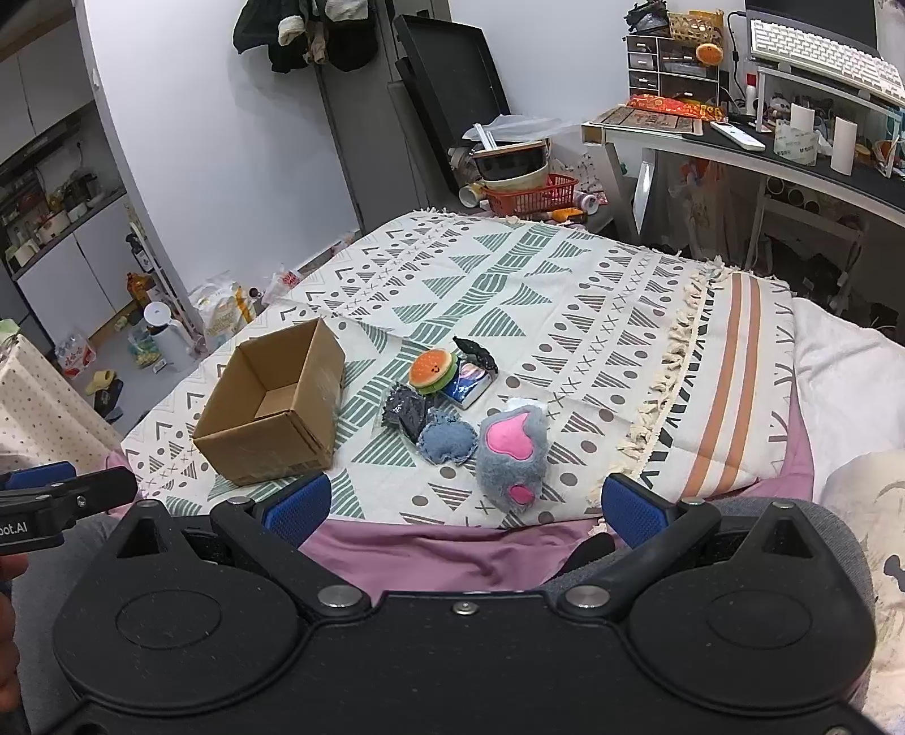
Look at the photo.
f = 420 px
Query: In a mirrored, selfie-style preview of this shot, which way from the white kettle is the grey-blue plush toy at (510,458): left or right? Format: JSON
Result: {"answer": "left"}
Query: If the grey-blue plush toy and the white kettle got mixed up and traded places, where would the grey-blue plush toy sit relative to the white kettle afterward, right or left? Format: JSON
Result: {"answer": "left"}
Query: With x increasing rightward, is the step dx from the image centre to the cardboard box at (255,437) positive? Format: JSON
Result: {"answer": "no"}
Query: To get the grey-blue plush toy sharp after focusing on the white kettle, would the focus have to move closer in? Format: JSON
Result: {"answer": "yes"}
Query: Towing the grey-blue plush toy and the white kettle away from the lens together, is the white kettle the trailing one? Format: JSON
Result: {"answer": "no"}
